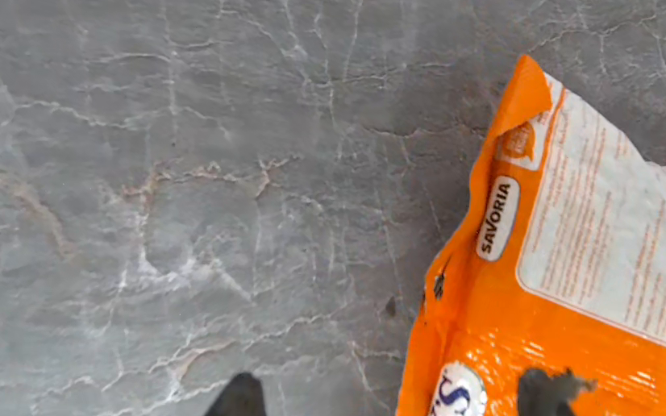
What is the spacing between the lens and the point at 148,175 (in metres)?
0.161

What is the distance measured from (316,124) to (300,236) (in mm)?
32

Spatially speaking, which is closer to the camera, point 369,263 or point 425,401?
point 425,401

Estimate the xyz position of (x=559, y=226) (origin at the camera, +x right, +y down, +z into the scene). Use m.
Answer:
(0.062, 0.004, 0.146)

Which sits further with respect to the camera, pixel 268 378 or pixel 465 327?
pixel 268 378

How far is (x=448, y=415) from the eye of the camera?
153mm

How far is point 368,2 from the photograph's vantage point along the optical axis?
163 mm

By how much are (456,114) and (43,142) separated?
119mm

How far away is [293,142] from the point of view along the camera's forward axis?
165 mm

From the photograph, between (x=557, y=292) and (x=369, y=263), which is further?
(x=369, y=263)

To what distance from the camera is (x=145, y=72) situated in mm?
157

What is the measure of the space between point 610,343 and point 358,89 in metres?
0.096

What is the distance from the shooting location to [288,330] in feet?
0.564

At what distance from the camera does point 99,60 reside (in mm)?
155

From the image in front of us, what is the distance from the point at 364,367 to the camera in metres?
0.177

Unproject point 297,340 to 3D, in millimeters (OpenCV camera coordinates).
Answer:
(-9, 35, 173)

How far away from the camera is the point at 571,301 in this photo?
0.481 ft

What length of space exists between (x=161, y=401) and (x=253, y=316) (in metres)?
0.032

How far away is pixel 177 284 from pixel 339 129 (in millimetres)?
61

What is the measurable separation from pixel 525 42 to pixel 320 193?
0.269ft

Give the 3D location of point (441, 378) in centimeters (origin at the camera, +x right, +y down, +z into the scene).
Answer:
(3.0, 4.1, 15.3)
